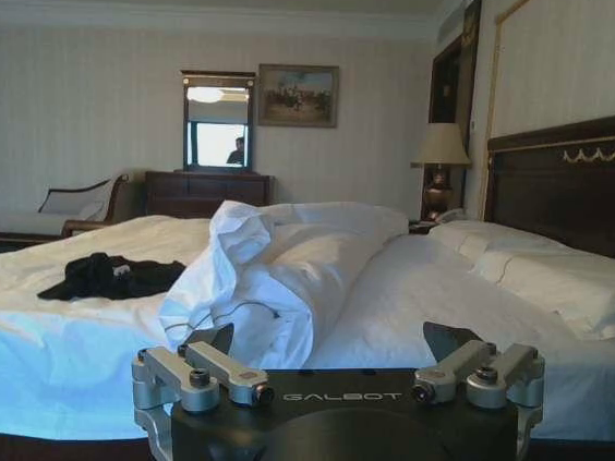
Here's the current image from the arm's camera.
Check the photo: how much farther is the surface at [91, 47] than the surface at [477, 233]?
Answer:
2.24 m.
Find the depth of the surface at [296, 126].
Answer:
4.39 m.
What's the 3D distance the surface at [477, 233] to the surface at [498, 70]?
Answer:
1.34 m.
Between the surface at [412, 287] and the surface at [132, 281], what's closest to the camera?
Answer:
The surface at [132, 281].
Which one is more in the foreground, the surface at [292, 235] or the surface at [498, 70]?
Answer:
The surface at [292, 235].
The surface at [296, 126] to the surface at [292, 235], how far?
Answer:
3.27 m.
